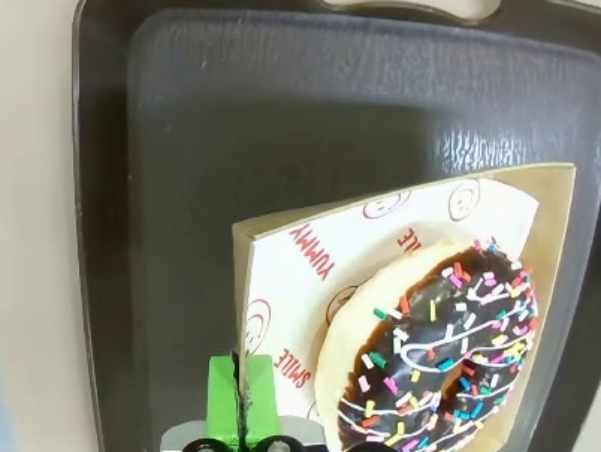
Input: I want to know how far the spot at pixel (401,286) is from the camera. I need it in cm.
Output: 15.9 cm
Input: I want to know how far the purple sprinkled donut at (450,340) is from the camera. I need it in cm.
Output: 16.4 cm
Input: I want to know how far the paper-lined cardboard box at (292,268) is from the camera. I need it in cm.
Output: 15.1 cm
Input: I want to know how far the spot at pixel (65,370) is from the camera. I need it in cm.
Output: 28.1 cm
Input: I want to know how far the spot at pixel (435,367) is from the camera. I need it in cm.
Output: 16.5 cm
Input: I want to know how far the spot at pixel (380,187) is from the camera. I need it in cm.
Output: 26.0 cm
